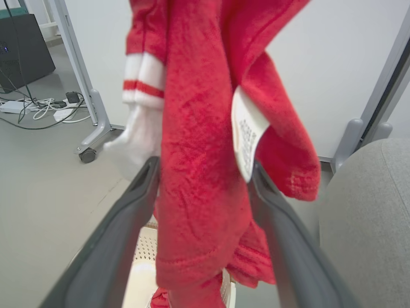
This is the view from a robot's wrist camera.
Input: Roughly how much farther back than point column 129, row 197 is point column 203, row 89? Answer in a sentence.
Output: The depth of point column 203, row 89 exceeds that of point column 129, row 197 by 2.1 cm.
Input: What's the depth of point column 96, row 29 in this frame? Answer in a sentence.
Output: The camera sees point column 96, row 29 at a depth of 67.1 cm.
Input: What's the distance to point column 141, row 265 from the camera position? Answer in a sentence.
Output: Point column 141, row 265 appears at a camera distance of 51.2 cm.
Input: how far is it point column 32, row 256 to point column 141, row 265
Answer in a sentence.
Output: The actual distance between point column 32, row 256 and point column 141, row 265 is close to 31.7 cm.
